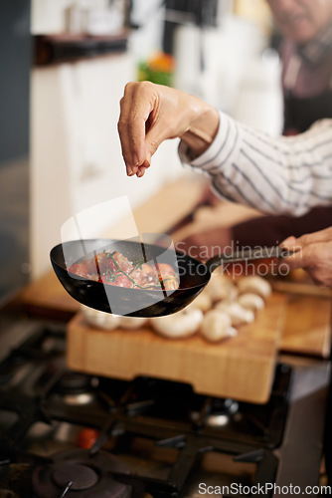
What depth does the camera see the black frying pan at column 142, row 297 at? Approx. 3.2 feet
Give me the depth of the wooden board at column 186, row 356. Approx. 4.2 feet
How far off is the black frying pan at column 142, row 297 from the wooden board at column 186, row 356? Approx. 1.1 feet
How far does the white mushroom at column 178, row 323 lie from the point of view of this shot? Approx. 4.3 feet
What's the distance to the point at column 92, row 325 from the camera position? Approx. 4.3 feet
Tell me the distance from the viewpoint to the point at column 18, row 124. Approx. 4.8 feet
